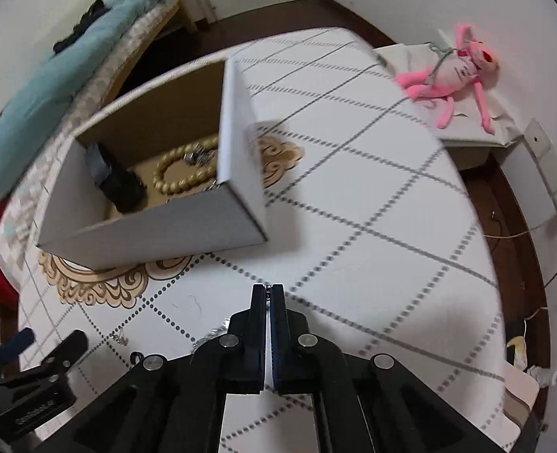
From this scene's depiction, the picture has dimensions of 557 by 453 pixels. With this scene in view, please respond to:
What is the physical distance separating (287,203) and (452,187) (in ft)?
0.408

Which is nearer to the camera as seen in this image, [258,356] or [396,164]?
[258,356]

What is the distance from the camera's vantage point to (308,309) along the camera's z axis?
0.453ft

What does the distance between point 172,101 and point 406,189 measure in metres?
0.192

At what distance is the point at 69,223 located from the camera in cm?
15.8

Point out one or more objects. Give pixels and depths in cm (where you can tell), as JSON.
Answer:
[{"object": "bead bracelet", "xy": [181, 173]}, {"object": "pink plush toy", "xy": [456, 74]}, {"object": "open cardboard box", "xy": [158, 232], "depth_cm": 12.8}, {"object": "low white stand", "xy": [467, 133], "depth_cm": 42.0}, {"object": "ring", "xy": [134, 355]}]

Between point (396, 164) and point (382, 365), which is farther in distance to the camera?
point (396, 164)

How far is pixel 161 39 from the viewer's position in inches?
59.47

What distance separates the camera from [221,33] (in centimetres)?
131.1

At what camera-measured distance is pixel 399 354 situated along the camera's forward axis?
0.378 ft

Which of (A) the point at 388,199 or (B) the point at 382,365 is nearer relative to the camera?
(B) the point at 382,365

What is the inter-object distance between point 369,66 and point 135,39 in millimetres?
995

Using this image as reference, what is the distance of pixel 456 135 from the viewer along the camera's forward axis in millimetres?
423

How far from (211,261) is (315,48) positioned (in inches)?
10.89

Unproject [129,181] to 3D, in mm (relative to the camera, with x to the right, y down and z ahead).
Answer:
(-131, -40, 184)

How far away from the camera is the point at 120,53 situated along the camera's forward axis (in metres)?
0.564

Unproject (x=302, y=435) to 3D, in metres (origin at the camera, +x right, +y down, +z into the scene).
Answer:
(0.016, 0.125, 0.106)

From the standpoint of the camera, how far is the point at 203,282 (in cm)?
15.8
